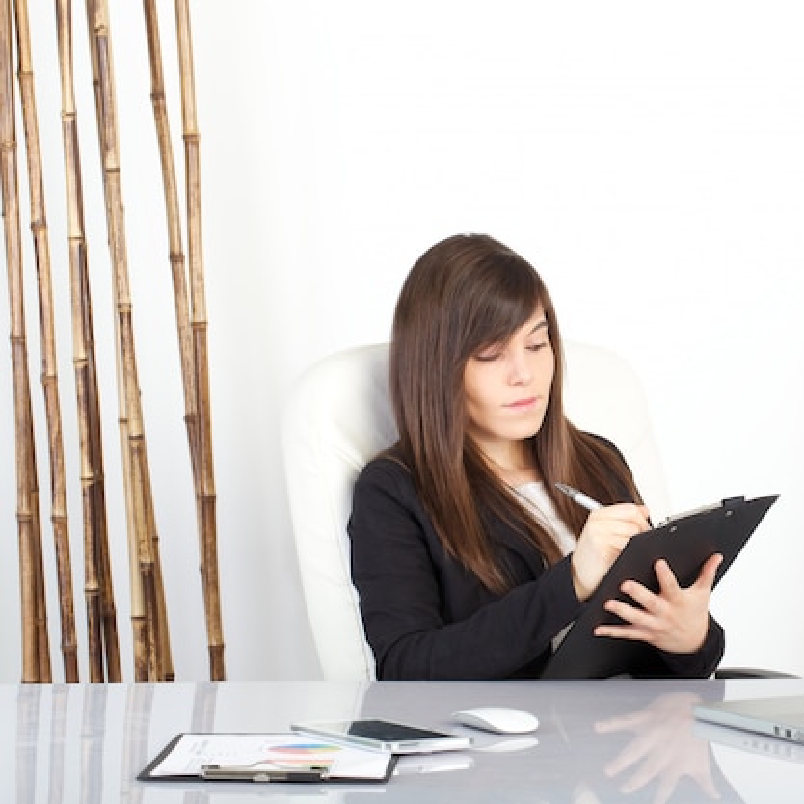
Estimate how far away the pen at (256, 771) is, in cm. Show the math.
Opposite edges: (199, 773), (327, 772)
Real size across the view ≈ 12.2 cm
Apparent size = √((327 − 199)² + (773 − 772)²) = 128 px
Focal length ≈ 2570 px
Distance = focal length × real size / apparent size = 2570 × 12.2 / 128 = 245.0 cm
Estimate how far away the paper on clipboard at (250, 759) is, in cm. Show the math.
Opposite edges: (153, 759), (396, 759)
Real size across the view ≈ 23.6 cm
Apparent size = 396 − 153 = 243 px
Distance = focal length × real size / apparent size = 2570 × 23.6 / 243 = 249.6 cm
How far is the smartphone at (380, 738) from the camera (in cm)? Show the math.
Opposite edges: (310, 722), (461, 750)
Real size across the view ≈ 15.4 cm
Apparent size = √((461 − 310)² + (750 − 722)²) = 154 px
Distance = focal length × real size / apparent size = 2570 × 15.4 / 154 = 257.0 cm
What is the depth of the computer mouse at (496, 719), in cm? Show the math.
Opposite edges: (452, 716), (540, 724)
Real size across the view ≈ 9.0 cm
Apparent size = √((540 − 452)² + (724 − 716)²) = 88 px
Distance = focal length × real size / apparent size = 2570 × 9.0 / 88 = 262.8 cm
